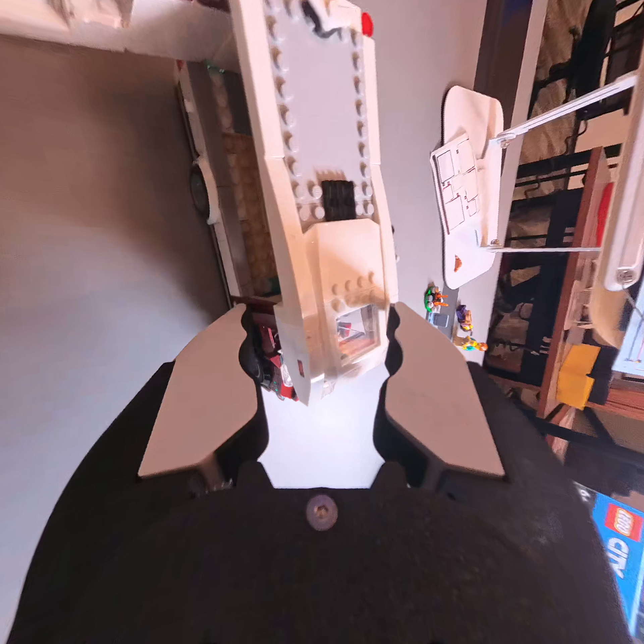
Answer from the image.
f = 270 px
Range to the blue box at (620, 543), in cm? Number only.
33.5

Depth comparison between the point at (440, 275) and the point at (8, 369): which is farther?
point at (440, 275)

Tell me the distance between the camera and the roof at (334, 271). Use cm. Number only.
11.6

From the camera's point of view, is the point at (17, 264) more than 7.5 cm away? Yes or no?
yes

